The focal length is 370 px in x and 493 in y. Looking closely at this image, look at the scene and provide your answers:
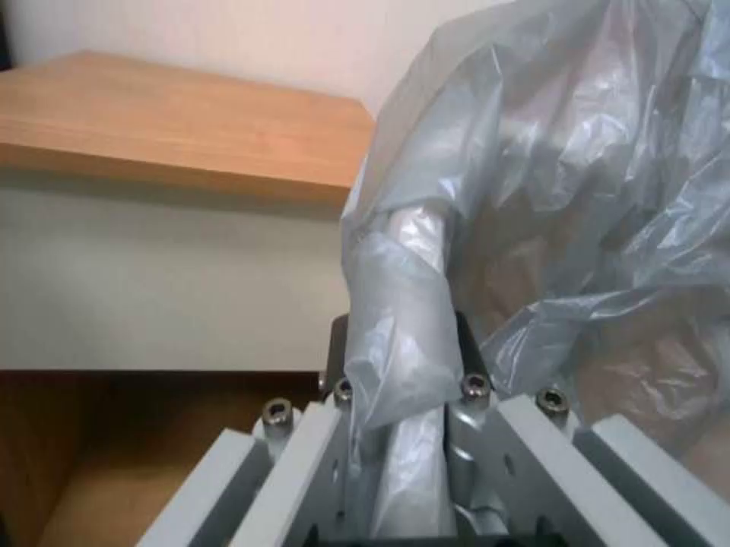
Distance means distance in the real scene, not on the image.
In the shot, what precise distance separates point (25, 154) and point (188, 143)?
11.3 cm

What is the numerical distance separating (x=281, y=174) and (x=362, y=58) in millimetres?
355

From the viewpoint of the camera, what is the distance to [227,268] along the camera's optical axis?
34.3cm

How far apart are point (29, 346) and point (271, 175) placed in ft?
0.819

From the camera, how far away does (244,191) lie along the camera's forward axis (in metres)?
0.309

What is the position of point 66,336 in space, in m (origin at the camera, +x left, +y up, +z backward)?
(0.273, -0.039, -0.335)

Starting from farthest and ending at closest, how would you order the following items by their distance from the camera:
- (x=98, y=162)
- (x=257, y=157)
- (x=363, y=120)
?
(x=363, y=120) > (x=257, y=157) > (x=98, y=162)

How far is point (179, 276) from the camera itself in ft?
1.106

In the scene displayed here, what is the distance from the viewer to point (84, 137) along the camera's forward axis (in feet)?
0.977

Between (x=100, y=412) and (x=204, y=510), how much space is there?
0.631m

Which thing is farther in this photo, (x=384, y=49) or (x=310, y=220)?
(x=384, y=49)

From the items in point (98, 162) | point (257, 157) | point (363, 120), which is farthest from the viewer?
point (363, 120)

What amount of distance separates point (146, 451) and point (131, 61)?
1.397 ft

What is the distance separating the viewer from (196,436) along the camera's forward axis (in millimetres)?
569

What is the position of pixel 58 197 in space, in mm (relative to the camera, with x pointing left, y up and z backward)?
(243, 49, -290)

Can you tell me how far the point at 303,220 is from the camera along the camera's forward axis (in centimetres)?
34.0

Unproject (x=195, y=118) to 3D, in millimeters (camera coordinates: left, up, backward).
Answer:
(179, 128, -388)

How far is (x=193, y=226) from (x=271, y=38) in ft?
1.132

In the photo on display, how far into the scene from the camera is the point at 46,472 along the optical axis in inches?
17.44

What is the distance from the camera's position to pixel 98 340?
34.3cm

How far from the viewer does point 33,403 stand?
421 millimetres

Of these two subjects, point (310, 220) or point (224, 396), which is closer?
point (310, 220)

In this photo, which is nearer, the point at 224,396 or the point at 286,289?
the point at 286,289
